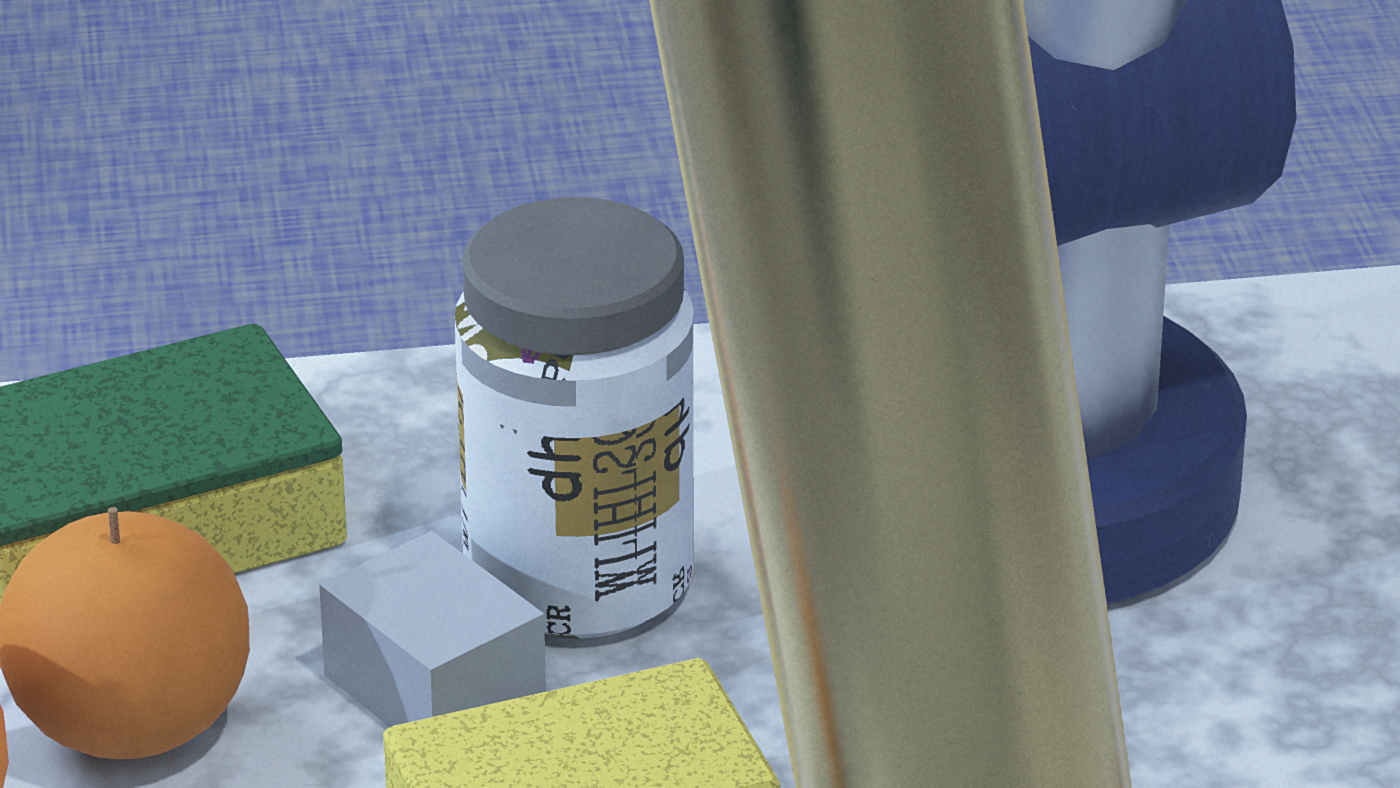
In reality, the block at x=429, y=634 is 0.06m wide.
The jar is approximately 0.06m in width.
Measured along its longest side, the jar is about 0.12m.
The camera sees the jar at a depth of 1.23m.
